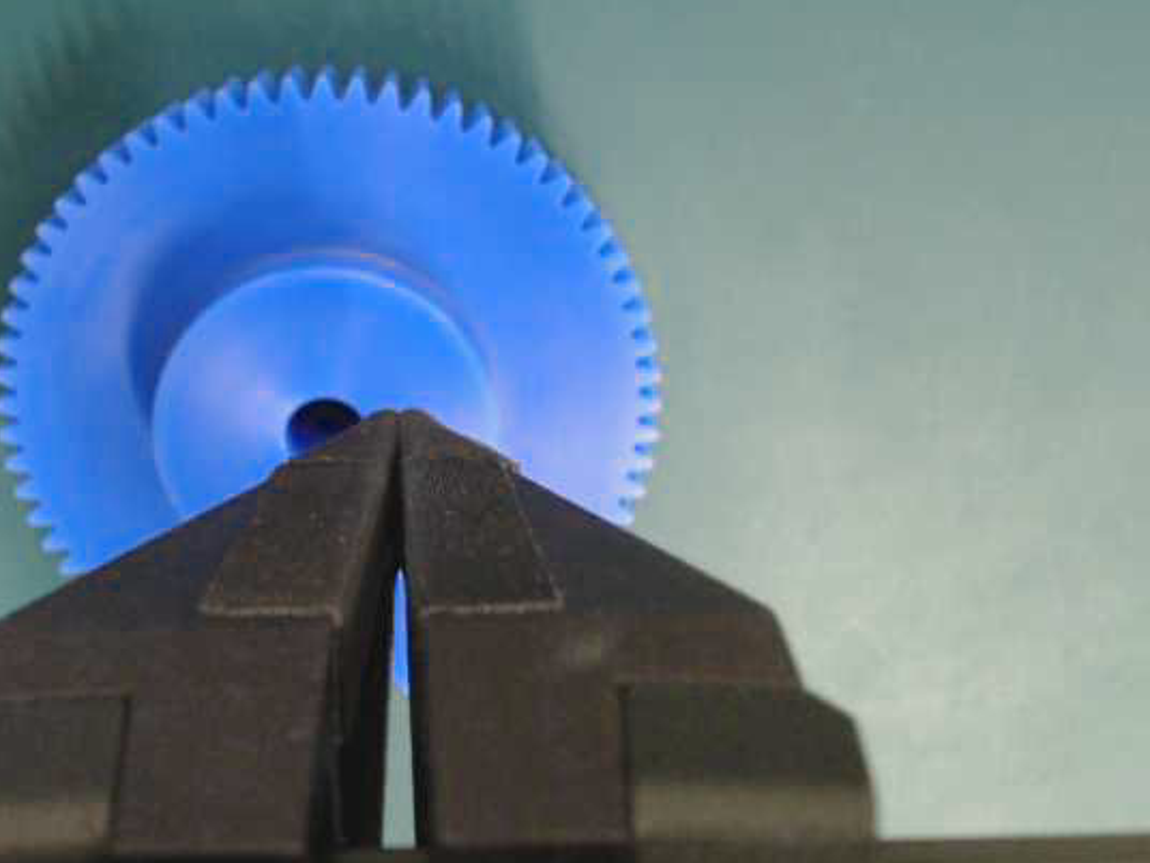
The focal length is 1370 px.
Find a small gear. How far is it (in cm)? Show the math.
Position in the image: (325, 284)
Endpoints: (0, 339), (634, 278)
Span in the image = √((634 − 0)² + (339 − 278)²) = 637 px
Physical span ≈ 9.9 cm
Depth = focal length × physical span ÷ span in the image = 1370 × 9.9 ÷ 637 = 21.3 cm
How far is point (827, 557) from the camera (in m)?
0.242
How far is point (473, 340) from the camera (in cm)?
20.7
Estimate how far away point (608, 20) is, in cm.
21.0
